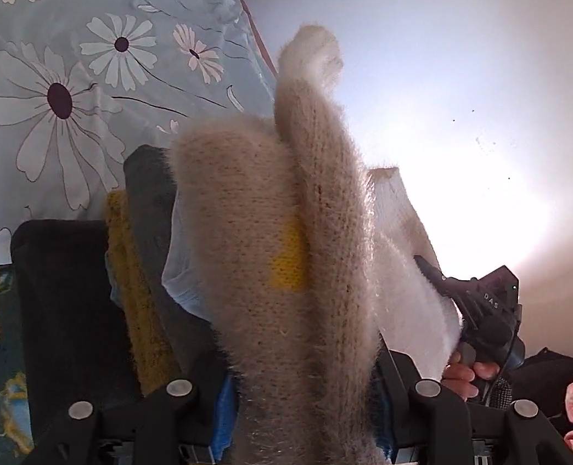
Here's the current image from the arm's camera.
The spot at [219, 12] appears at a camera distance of 82.6 cm.
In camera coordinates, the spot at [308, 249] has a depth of 8.9 cm.
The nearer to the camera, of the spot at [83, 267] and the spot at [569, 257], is the spot at [83, 267].
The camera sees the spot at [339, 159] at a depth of 9.3 cm.
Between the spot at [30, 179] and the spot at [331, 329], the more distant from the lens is the spot at [30, 179].
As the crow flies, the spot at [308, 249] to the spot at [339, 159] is 2.7 cm.
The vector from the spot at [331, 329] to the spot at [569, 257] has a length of 193.6 cm.
